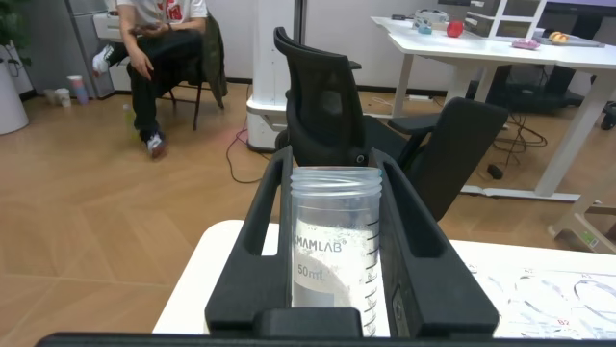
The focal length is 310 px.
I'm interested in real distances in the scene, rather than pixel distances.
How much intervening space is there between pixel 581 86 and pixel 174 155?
3580 millimetres

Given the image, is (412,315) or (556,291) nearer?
(412,315)

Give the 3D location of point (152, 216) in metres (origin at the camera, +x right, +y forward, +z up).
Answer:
(-0.666, 1.373, -0.195)

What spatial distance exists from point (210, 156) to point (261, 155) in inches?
11.75

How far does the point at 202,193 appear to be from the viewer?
1.534 m

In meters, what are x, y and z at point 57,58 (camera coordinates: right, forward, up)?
(-1.861, 2.331, 0.863)

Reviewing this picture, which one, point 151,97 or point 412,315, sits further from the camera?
point 151,97

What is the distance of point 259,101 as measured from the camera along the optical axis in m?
1.790

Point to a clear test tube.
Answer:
(331, 252)

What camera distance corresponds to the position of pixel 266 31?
5.231 ft

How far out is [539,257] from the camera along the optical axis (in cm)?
30.5

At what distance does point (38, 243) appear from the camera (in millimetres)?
1218

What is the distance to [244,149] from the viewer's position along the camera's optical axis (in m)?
1.918

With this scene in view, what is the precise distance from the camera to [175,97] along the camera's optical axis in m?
2.607

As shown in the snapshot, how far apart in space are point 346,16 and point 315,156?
7.416 feet

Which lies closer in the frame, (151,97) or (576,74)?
(151,97)

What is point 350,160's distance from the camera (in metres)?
0.770

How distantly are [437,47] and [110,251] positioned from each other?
4.995 feet
